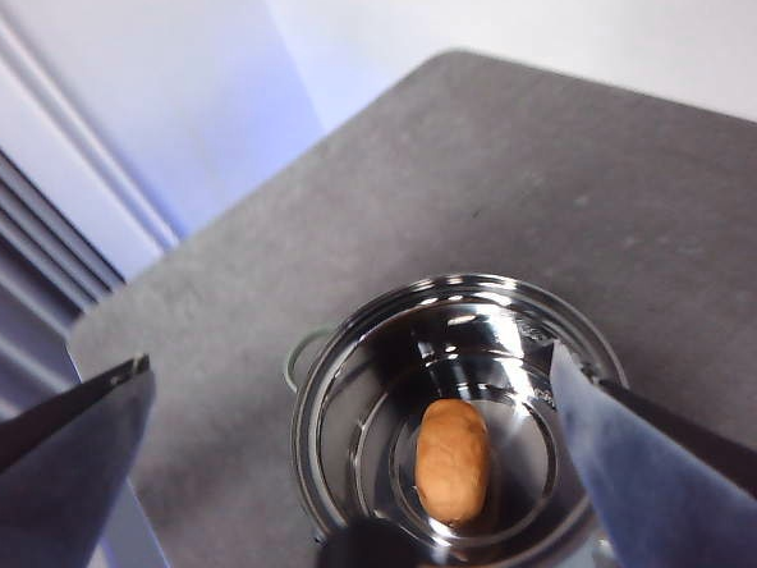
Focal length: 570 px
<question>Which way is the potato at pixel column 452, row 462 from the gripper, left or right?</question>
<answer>right</answer>
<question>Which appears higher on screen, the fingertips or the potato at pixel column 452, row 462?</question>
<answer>the fingertips</answer>
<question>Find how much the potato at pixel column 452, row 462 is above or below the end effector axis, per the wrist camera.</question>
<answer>down: 8.2 in</answer>
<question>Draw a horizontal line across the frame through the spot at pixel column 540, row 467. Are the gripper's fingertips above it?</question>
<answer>yes</answer>
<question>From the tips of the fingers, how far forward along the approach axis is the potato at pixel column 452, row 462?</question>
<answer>approx. 8.4 in</answer>
